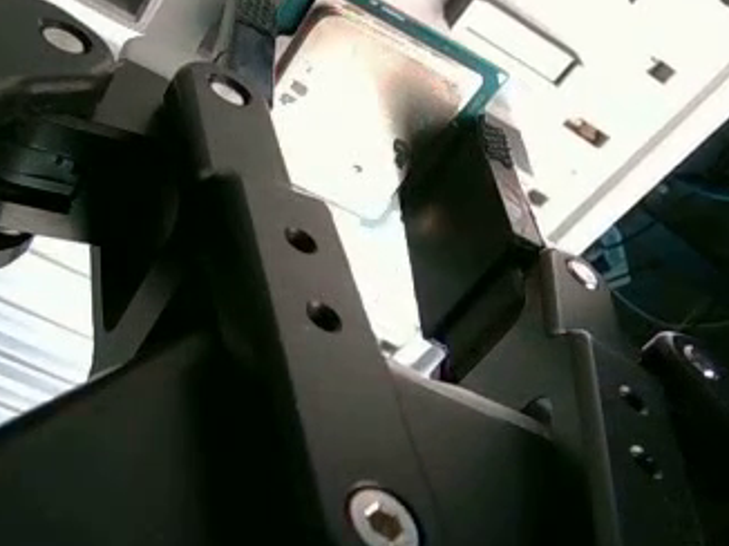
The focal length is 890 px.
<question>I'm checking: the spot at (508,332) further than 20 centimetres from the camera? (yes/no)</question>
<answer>no</answer>
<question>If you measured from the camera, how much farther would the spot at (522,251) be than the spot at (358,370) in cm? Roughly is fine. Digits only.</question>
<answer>5</answer>
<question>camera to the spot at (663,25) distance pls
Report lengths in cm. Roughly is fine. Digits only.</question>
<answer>38</answer>
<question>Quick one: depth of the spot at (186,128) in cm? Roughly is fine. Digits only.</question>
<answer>10</answer>
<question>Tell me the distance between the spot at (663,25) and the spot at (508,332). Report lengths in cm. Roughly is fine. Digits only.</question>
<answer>29</answer>
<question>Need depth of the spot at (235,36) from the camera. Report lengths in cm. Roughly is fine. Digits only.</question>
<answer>13</answer>
